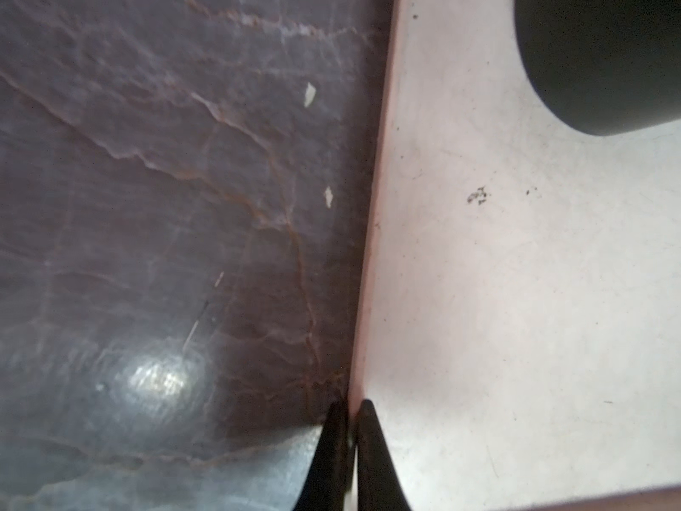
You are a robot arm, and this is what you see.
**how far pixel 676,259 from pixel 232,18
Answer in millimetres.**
Approx. 191 mm.

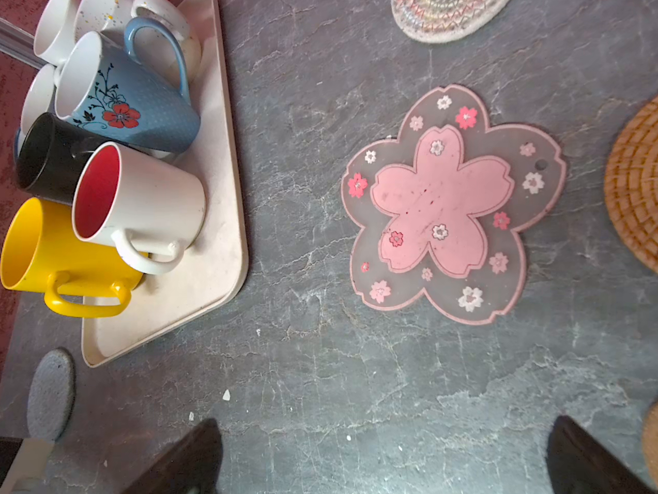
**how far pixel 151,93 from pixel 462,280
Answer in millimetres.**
Approx. 334 mm.

